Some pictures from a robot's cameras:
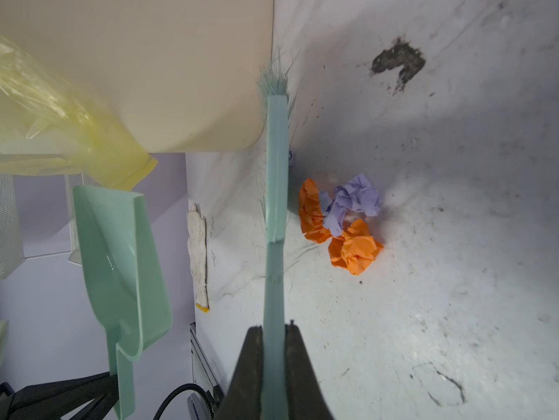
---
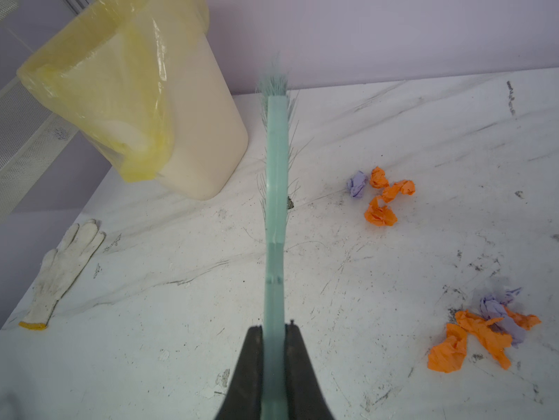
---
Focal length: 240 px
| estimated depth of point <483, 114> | 14 inches. |
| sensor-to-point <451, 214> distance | 12 inches. |
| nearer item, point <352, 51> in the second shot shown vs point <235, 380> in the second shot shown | Point <235, 380> in the second shot shown. |
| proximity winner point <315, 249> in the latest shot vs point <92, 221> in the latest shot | Point <315, 249> in the latest shot. |
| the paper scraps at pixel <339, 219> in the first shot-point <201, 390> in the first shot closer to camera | The paper scraps at pixel <339, 219> in the first shot. |
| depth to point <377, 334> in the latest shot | 11 inches. |
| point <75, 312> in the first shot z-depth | 20 inches. |
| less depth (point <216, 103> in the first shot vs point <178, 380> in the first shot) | Point <216, 103> in the first shot. |
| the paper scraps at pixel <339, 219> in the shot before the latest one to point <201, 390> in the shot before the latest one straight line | 21 inches. |
